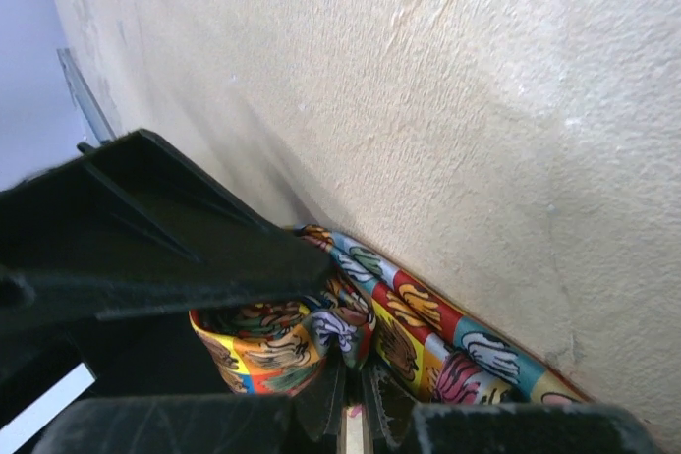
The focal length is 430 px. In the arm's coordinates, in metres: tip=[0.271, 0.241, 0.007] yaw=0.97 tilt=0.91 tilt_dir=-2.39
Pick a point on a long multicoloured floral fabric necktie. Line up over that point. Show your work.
Long multicoloured floral fabric necktie: at (455, 361)
Going straight down, the gripper lands at: (356, 346)
Gap right in the picture ~ 0.040 m
Gap up in the picture ~ 0.028 m (measured parallel to the ground, though from here the point appears below the landing spot)
Picture right, in the arm's axes = (cos(yaw), sin(yaw)) = (cos(0.97), sin(0.97)) = (0.565, 0.825)
Picture up, in the arm's axes = (-sin(yaw), cos(yaw)) = (-0.825, 0.565)
Move = gap right * picture right + gap up * picture up = 0.040 * (0.565, 0.825) + 0.028 * (-0.825, 0.565) = (-0.001, 0.049) m
Target = tip + move = (0.271, 0.241) + (-0.001, 0.049) = (0.270, 0.290) m
Distance to move = sqrt((-0.001)**2 + 0.049**2) = 0.049 m
Lined up before moving (within 0.02 m)? 0.049 >= 0.02, so no
